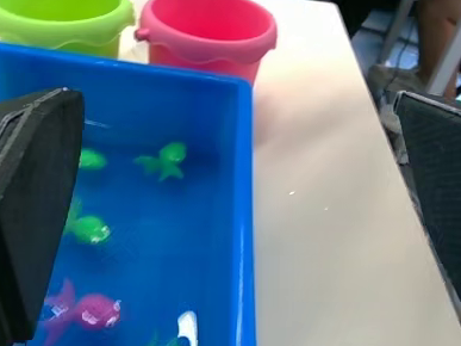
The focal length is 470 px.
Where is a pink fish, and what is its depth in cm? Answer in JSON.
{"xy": [98, 314], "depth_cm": 22.7}
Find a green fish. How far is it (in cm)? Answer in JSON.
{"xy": [166, 162], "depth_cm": 34.7}
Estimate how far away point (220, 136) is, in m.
0.345
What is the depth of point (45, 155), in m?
0.073
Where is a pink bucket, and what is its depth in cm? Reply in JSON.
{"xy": [200, 19], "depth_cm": 43.2}
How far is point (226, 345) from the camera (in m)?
0.189
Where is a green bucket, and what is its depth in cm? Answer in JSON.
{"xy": [66, 11], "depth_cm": 42.8}
